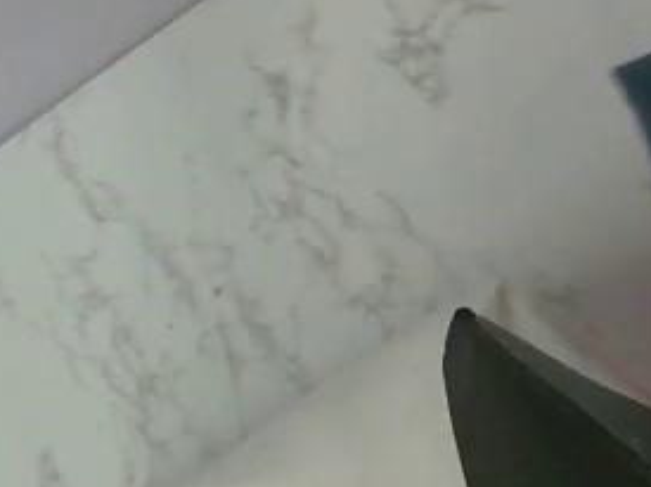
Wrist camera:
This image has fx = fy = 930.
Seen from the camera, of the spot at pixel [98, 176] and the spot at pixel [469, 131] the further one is the spot at pixel [98, 176].
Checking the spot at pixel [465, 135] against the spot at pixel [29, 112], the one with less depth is the spot at pixel [465, 135].
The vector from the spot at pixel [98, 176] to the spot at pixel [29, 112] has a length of 86 mm.
